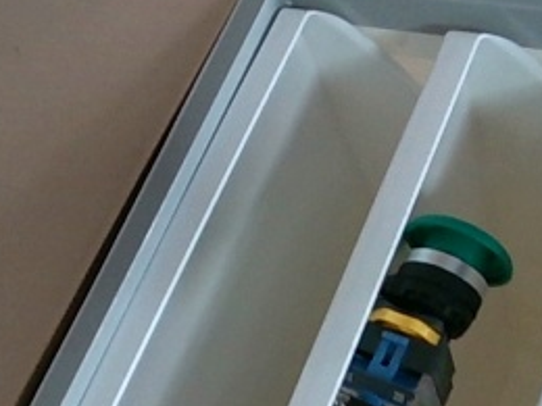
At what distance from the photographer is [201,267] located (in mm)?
274

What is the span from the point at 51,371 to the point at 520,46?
18.3 centimetres

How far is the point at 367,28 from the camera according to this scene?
296 mm

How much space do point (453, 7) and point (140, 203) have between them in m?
0.121

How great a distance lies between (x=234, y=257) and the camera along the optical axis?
290 mm

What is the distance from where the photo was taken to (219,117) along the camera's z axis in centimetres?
28.6

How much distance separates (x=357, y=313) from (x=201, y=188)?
0.072 m

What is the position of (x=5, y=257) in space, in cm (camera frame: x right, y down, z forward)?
(-7.5, 1.6, 23.0)

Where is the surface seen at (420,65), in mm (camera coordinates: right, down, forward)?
(54, -49, 297)

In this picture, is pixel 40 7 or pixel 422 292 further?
pixel 422 292

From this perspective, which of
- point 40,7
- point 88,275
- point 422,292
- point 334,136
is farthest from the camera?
point 334,136

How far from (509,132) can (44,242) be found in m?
0.164

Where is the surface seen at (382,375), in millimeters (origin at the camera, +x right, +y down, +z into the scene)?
(32, 50, 231)

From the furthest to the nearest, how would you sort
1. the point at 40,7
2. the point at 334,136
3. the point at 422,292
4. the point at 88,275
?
1. the point at 334,136
2. the point at 88,275
3. the point at 422,292
4. the point at 40,7

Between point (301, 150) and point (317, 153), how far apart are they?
0.042 ft

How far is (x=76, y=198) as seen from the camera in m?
0.250

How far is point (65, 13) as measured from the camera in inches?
9.09

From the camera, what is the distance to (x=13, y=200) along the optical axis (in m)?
0.228

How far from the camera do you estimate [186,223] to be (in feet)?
0.880

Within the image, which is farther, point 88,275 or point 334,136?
point 334,136

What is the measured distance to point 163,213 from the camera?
268 mm
